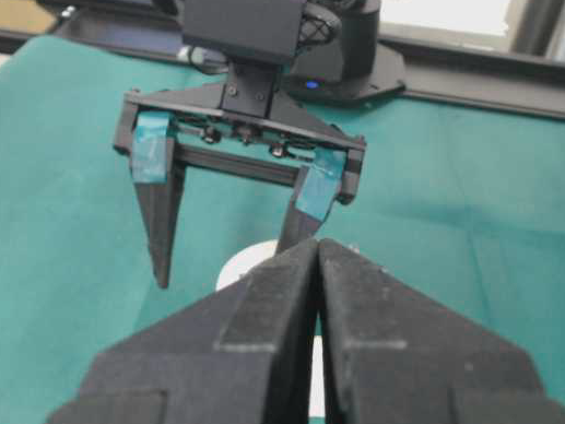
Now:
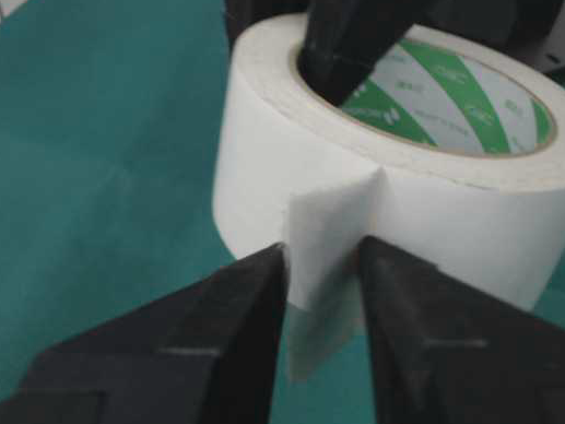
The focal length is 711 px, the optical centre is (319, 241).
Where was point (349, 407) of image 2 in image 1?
hidden
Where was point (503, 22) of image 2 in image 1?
[334, 65]
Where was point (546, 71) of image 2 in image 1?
[370, 95]
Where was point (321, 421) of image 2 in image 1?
hidden
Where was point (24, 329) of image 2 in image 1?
[23, 262]
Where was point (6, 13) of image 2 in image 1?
out of view
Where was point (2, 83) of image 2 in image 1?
out of view
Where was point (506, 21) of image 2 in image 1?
[336, 64]
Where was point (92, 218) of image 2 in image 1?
[57, 201]
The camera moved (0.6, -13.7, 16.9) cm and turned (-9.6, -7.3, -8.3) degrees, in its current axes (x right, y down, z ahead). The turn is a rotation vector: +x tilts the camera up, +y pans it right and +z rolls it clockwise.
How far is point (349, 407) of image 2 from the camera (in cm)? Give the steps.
In image 1: hidden, so can't triangulate
Depth ≈ 34.2 cm
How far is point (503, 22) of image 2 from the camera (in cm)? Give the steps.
In image 1: (334, 65)
Lens distortion: small
Corrected for the turn = (334, 65) rotated by (9.6, 7.3, 8.3) degrees = (465, -60)
Shift in y = -60 − 22 = -82 px
Pixels from centre = -60 − 241 = -301 px
Depth = (focal length × move down − pixels from centre × move ahead) / shift = (711 × (-13.7) − (-301) × 16.9) / (-82) = (-9740.7 − (-5086.9)) / (-82) = -4653.8 / (-82) = 56.8 cm
